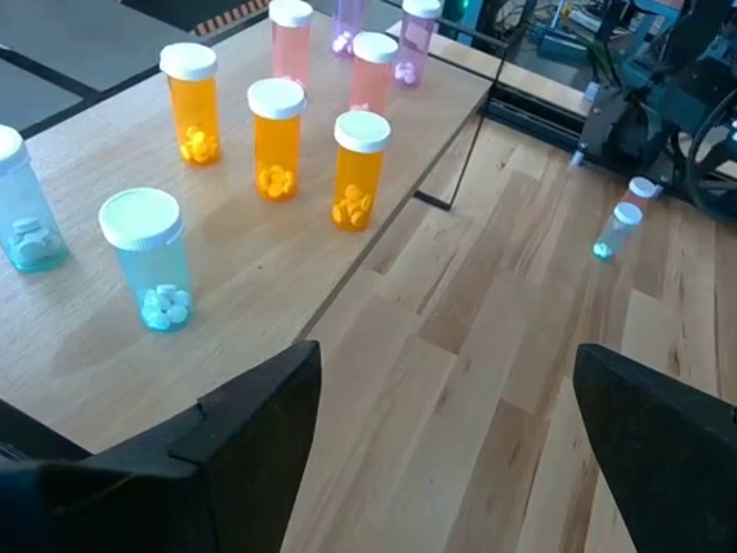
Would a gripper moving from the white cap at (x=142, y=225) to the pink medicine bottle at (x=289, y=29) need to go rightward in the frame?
yes
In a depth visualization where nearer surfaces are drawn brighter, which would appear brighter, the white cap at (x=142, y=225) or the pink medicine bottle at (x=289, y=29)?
the white cap
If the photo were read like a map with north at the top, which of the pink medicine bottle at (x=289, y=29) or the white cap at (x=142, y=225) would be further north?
the pink medicine bottle
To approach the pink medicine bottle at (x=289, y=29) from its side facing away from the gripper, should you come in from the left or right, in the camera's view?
left
